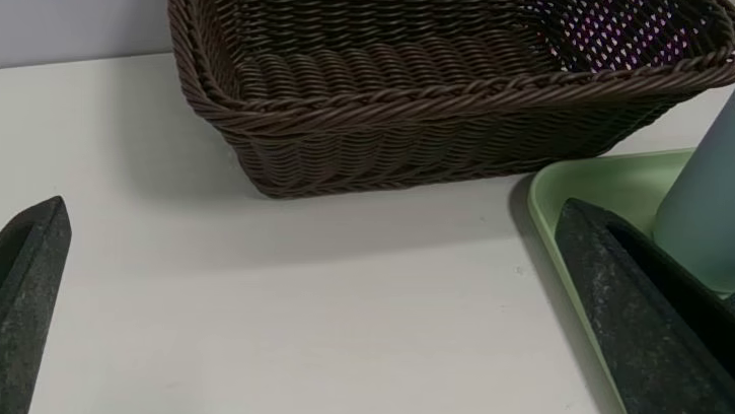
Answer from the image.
distance from camera to the dark basket at pixel (453, 26)	50 cm
distance from camera to the counter at pixel (220, 361)	33 cm
distance from camera to point (335, 264)	37 cm
distance from camera to point (472, 214)	41 cm
distance from camera to point (395, 228)	39 cm
